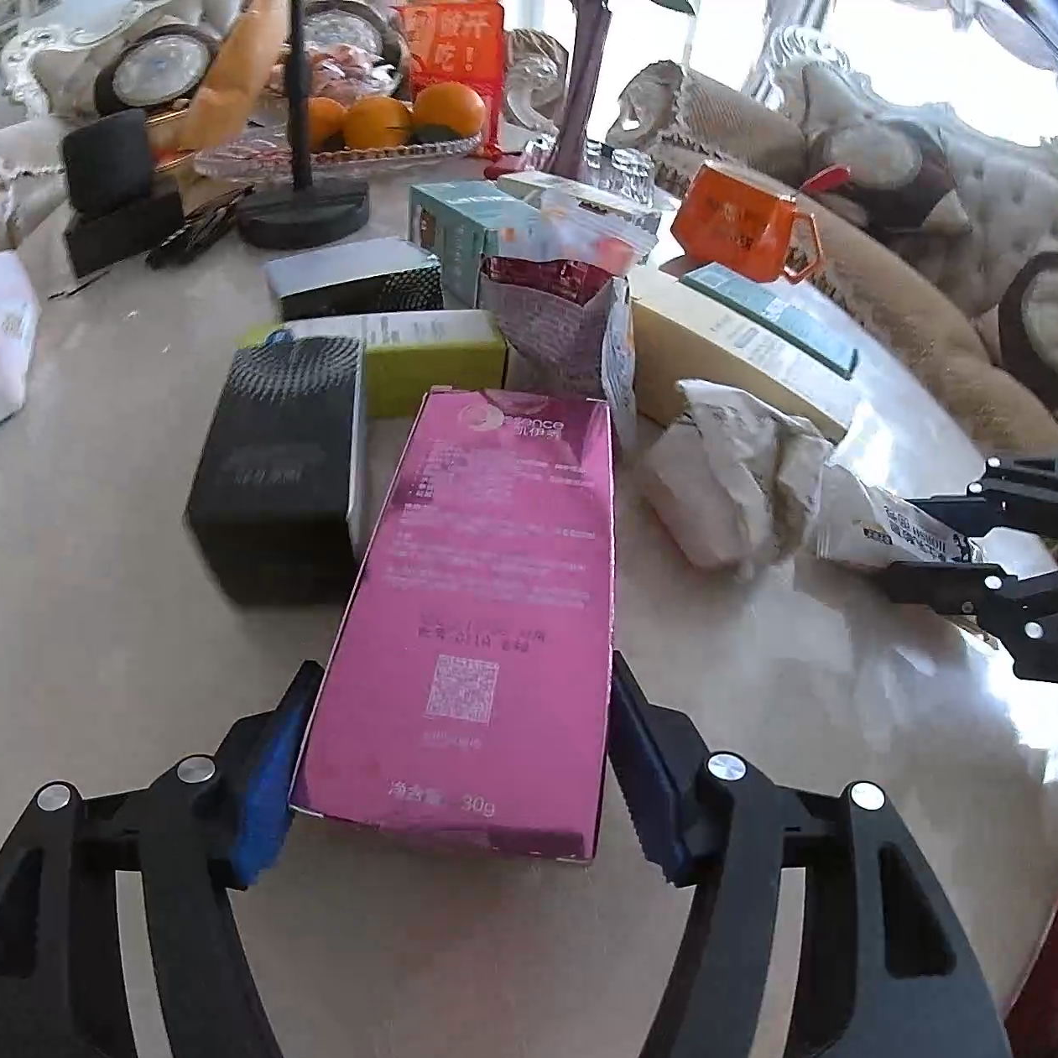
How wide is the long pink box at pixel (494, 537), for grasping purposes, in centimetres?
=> 5.7 cm.
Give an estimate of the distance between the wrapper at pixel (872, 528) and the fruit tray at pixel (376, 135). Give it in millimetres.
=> 493 mm.
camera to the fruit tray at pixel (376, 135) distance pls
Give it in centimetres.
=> 36.5 cm.
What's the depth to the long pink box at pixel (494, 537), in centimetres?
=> 12.0 cm.
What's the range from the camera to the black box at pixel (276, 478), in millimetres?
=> 111 mm.
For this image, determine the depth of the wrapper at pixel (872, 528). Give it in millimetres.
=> 143 mm.
